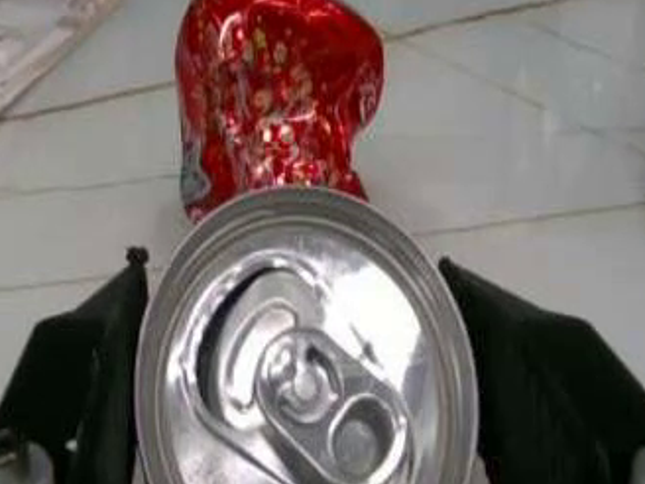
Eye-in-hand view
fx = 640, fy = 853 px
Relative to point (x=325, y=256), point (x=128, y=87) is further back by 0.151m.
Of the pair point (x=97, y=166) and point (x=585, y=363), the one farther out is point (x=97, y=166).
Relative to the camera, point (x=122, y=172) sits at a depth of 0.217m.
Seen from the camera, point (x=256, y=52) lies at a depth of 0.156m.
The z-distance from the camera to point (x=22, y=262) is 0.184m.
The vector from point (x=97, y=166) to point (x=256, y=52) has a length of 0.092m.
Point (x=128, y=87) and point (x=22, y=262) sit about 0.097m from each other.
